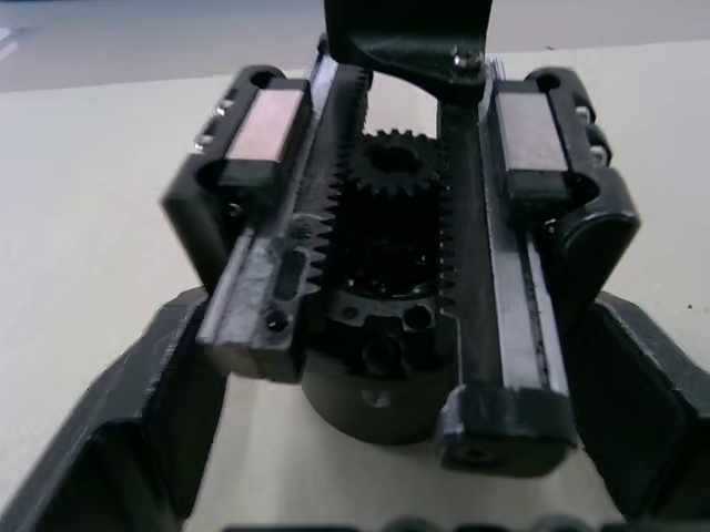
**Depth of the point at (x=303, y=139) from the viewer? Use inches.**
2.9

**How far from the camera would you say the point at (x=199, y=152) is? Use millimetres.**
66

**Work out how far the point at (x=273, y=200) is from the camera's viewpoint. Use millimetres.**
64

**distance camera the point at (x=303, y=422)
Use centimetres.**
10.5

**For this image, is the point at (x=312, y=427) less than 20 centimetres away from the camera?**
Yes.

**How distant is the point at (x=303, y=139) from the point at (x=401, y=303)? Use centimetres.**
3.2

